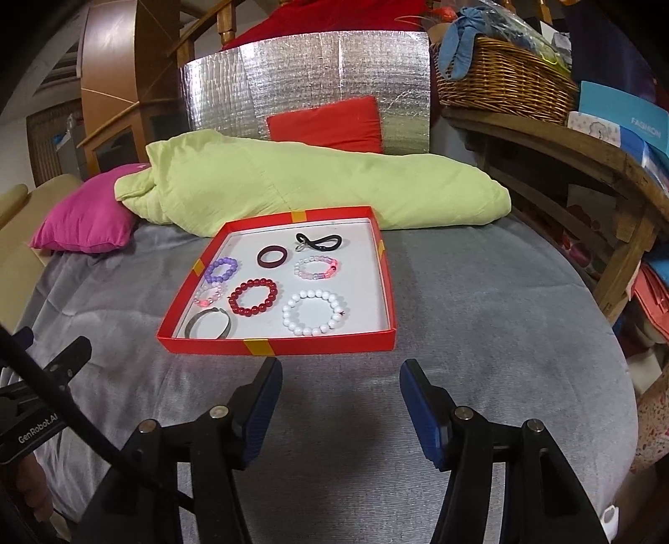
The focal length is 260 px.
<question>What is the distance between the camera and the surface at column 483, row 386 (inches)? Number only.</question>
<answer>7.9</answer>
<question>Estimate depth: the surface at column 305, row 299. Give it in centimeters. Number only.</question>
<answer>29.4</answer>
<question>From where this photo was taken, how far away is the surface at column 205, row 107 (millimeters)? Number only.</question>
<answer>735</answer>
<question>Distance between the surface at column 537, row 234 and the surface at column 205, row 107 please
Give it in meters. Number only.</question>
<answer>1.198</answer>
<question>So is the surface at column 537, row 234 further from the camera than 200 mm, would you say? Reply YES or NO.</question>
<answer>YES.</answer>
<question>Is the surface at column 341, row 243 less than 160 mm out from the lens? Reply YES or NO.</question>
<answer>NO.</answer>
